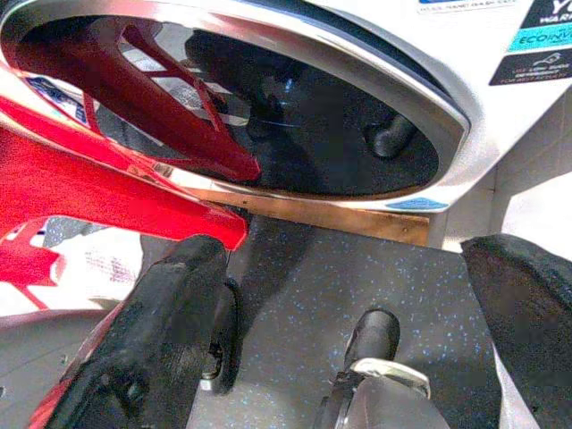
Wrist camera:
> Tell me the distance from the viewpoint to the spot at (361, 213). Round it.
27 inches.
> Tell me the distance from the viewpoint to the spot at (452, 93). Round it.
9 inches.
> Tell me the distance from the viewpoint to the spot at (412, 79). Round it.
8 inches.
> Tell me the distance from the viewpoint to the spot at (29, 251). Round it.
28 inches.
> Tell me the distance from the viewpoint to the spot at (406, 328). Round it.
23 inches.
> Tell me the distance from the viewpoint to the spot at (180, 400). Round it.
3 inches.
